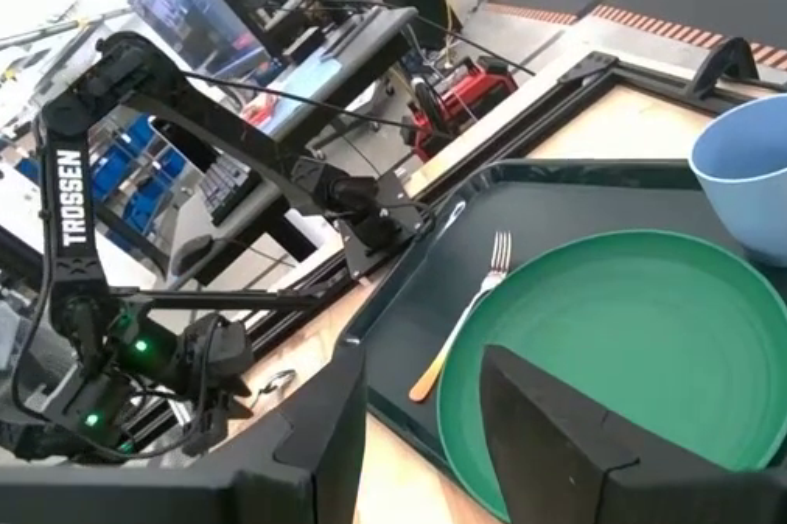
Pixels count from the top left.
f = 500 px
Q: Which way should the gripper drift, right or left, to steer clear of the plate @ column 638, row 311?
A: Left
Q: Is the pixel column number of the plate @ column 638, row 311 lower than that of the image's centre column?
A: No
